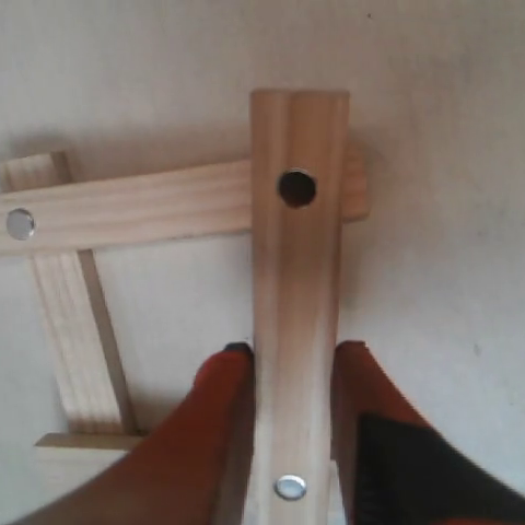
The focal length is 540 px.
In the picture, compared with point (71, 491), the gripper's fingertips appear higher.
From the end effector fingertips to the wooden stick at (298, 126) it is 6 cm.
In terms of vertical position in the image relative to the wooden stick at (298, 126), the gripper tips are further down.
